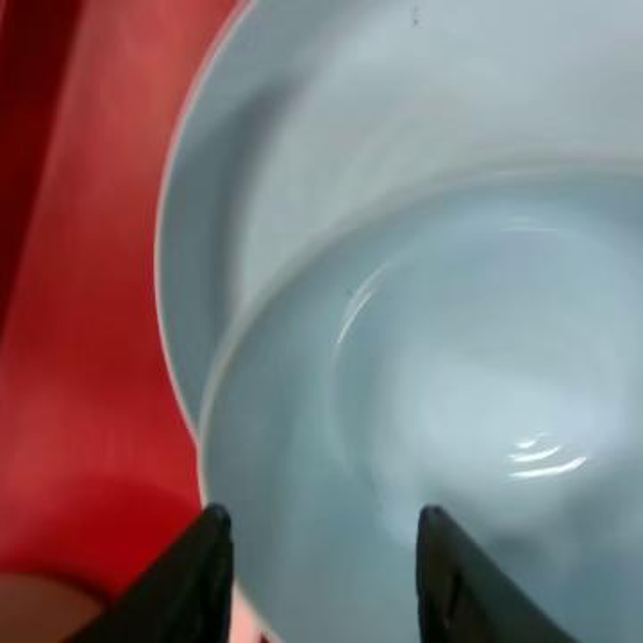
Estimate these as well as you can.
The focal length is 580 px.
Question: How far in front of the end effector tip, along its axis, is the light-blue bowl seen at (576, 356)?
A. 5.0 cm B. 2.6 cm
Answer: A

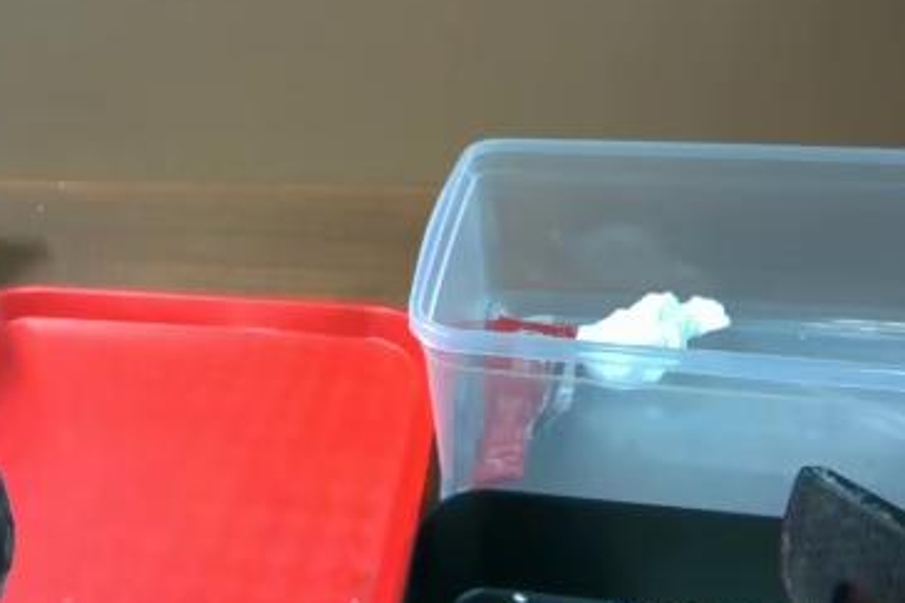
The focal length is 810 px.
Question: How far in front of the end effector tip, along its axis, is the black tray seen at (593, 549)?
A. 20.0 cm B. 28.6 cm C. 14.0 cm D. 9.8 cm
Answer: C

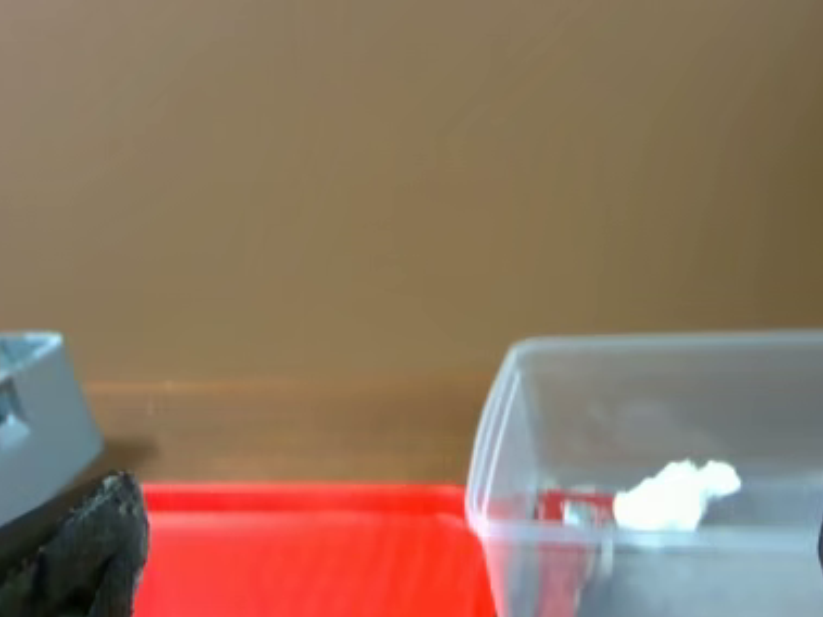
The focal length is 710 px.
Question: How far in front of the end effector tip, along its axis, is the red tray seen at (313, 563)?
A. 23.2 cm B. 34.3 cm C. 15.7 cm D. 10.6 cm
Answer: A

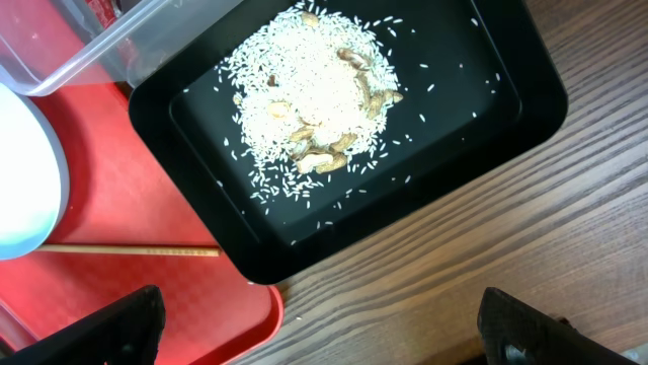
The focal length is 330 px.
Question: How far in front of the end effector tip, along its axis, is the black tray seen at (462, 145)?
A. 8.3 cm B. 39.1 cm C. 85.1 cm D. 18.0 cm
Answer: D

